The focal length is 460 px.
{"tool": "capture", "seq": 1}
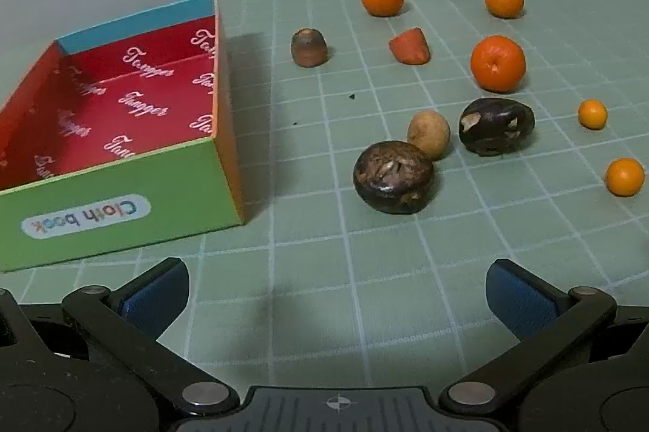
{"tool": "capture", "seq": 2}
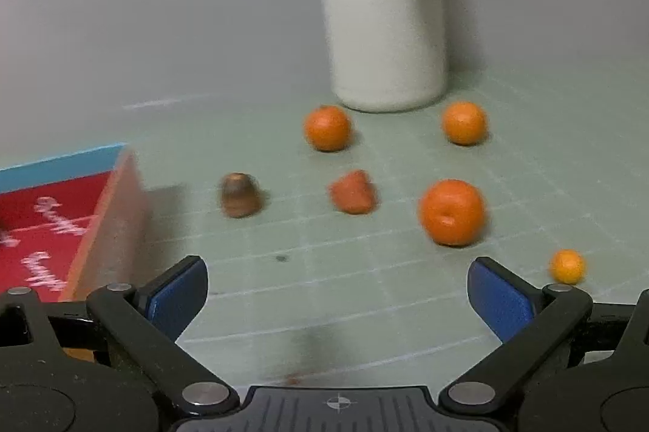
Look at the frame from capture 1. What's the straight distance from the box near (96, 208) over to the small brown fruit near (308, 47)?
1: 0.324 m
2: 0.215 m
2
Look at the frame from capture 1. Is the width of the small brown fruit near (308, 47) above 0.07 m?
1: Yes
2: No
2
